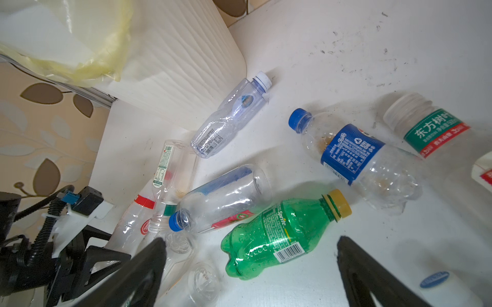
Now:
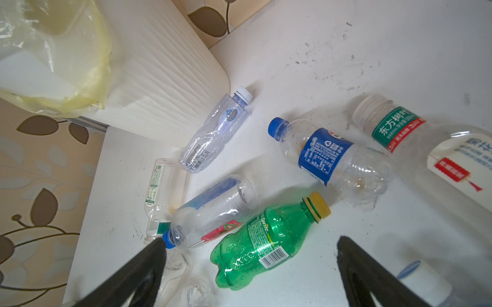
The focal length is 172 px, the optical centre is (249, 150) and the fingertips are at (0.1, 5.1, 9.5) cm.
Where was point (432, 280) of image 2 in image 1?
[463, 294]
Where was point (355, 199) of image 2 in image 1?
[380, 202]
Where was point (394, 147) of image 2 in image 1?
[430, 151]
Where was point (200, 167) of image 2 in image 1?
[211, 152]
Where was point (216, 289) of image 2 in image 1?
[221, 275]
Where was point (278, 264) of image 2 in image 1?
[292, 259]
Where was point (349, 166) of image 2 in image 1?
[377, 167]
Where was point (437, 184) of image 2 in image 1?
[478, 196]
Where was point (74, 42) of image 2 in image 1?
[94, 2]
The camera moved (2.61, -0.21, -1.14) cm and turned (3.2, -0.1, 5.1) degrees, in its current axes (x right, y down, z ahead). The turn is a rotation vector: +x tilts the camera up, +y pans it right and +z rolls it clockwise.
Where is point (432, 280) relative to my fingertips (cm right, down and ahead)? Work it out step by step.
In image 1: (463, 294)
Lens distortion: small
Without the rotation = (463, 294) rotated by (-3.2, 0.1, -5.1) degrees = (487, 290)
Parallax in x = 487 - 432 = 55 px
Pixels from centre = 487 - 249 = 238 px
Depth = (focal length * move right - pixels from centre * move ahead) / parallax = (172 * 2.61 - 238 * (-1.14)) / 55 = (448.92 - (-271.32)) / 55 = 720.24 / 55 = 13.1 cm
Right of the camera ≈ 13.9 cm
Down from the camera ≈ 9.3 cm
From the fingertips = (right, down, depth) - fingertips = (13.9, 9.3, 13.1) - (0.1, 5.1, 9.5) = (13.8, 4.2, 3.6) cm
Between the fingers? no
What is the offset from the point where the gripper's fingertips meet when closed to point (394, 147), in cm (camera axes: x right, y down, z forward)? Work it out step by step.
In image 1: (430, 151)
Lens distortion: small
Without the rotation = (430, 151) rotated by (-3.2, 0.1, -5.1) degrees = (430, 144)
Parallax in x = 430 - 394 = 36 px
Pixels from centre = 430 - 249 = 181 px
Depth = (focal length * move right - pixels from centre * move ahead) / parallax = (172 * 2.61 - 181 * (-1.14)) / 36 = (448.92 - (-206.34)) / 36 = 655.26 / 36 = 18.2 cm
Right of the camera = (x - centre x) * depth / focal length = (394 - 249) * 18.2 / 172 = 15.3 cm
Down from the camera = (y - centre y) * depth / focal length = (147 - 150) * 18.2 / 172 = -0.3 cm
From the fingertips = (right, down, depth) - fingertips = (15.3, -0.3, 18.2) - (0.1, 5.1, 9.5) = (15.2, -5.4, 8.7) cm
Between the fingers? no
